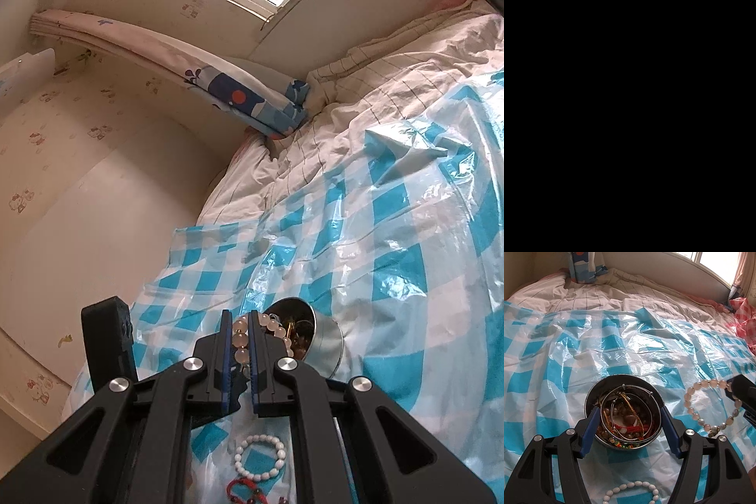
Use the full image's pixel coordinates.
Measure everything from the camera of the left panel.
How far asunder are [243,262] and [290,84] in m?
0.74

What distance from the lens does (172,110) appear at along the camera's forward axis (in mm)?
1125

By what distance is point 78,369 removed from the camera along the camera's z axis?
23.87 inches

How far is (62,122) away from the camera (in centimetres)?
80.8

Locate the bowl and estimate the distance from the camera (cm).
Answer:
(323, 337), 19.6 cm

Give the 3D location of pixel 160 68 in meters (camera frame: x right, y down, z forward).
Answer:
(-0.370, -0.784, 0.729)

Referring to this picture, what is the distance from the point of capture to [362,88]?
55.6cm

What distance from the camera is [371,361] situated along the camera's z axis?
16.4 centimetres

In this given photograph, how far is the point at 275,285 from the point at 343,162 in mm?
284

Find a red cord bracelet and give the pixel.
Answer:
(242, 490)

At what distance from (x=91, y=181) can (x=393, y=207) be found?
1090mm

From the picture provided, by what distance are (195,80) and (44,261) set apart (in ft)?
3.03

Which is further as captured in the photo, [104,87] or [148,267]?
[104,87]

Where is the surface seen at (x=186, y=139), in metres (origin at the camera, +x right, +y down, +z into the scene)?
(-0.351, -0.620, 1.174)

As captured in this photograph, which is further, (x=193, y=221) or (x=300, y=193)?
(x=193, y=221)

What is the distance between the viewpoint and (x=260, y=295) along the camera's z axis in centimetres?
36.8

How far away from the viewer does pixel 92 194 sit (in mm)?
836

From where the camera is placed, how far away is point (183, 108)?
109.7 centimetres

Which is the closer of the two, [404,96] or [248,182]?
[404,96]
